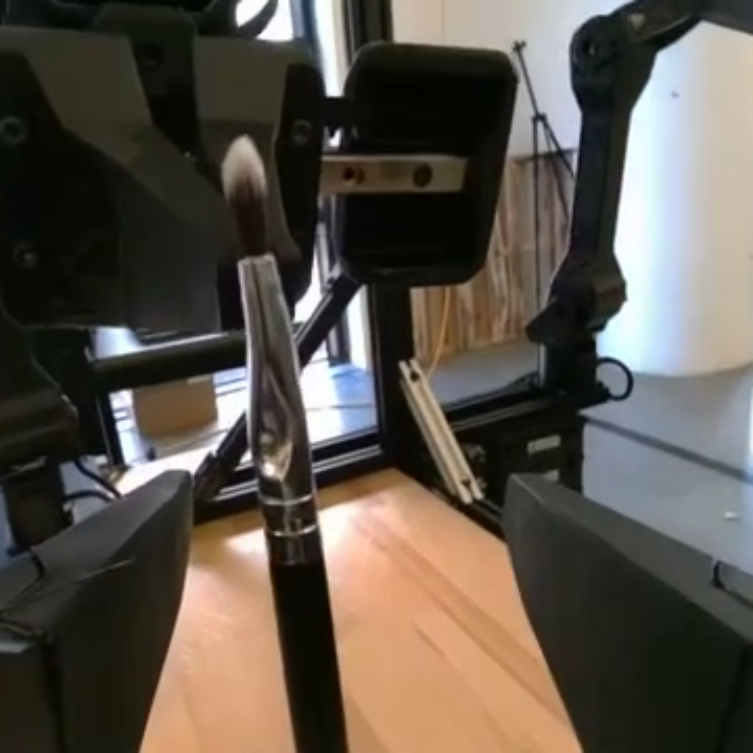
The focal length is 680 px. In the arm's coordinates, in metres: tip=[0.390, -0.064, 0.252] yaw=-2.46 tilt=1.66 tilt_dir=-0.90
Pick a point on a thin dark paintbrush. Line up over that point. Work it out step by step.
Thin dark paintbrush: pixel (293, 546)
Going straight down, the gripper lands: below the image
Gap right in the image ≈ -0.008 m
Gap up in the image ≈ -0.019 m (measured in the arm's xy plane; from this camera angle, the point appears above the landing spot)
Image right, in the arm's axes = (cos(yaw), sin(yaw)) = (cos(-2.46), sin(-2.46)) = (-0.777, -0.630)
Image up, in the arm's axes = (-sin(yaw), cos(yaw)) = (0.630, -0.777)
Move = gap right × image right + gap up × image up = -0.008 × (-0.777, -0.630) + (-0.019) × (0.630, -0.777) = (-0.006, 0.020) m
Goal = tip + move = (0.390, -0.064) + (-0.006, 0.020) = (0.384, -0.044) m
Length of the move = √((-0.006)² + 0.020²) = 0.021 m
Lined up before moving (within 0.02 m)? 0.021 ≥ 0.02, so no
